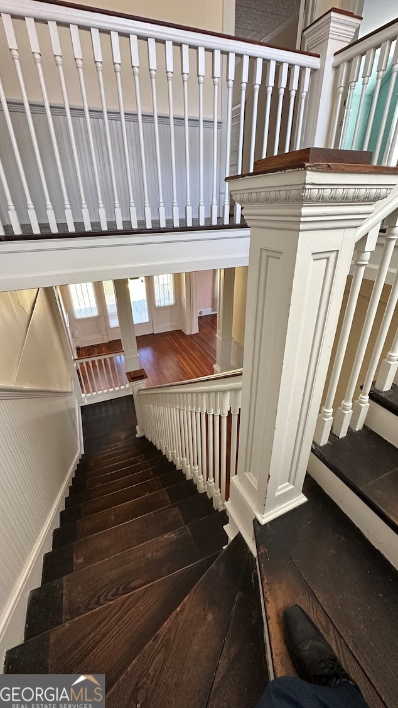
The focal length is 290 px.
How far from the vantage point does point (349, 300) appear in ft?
2.84

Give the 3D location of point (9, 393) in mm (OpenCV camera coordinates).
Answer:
(-984, 202, 1511)

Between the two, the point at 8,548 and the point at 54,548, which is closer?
the point at 8,548

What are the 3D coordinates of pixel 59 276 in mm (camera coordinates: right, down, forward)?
(-726, -405, 1507)

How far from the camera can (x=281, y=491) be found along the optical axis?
3.05 ft

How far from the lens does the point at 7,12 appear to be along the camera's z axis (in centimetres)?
116

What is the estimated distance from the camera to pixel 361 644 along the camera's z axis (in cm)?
68

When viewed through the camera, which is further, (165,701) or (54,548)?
(54,548)

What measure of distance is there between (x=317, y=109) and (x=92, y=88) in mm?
1672

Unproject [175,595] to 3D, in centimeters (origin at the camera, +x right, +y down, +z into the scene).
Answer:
(-9, 91, 109)

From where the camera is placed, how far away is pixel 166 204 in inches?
99.8

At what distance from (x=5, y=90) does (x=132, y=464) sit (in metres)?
3.14

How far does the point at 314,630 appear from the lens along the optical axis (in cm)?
69

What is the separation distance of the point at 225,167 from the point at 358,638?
206cm

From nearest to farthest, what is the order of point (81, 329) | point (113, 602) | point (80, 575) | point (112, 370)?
point (113, 602)
point (80, 575)
point (112, 370)
point (81, 329)

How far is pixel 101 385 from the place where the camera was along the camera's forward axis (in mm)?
4815

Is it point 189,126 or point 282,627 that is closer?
point 282,627

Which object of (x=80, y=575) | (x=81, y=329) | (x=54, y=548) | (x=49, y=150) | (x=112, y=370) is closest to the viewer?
(x=80, y=575)

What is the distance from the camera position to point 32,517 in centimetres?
161

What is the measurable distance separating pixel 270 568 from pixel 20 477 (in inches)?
52.8

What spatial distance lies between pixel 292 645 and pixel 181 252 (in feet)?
5.47

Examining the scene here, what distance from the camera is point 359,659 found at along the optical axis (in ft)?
2.14

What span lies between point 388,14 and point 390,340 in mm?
2448
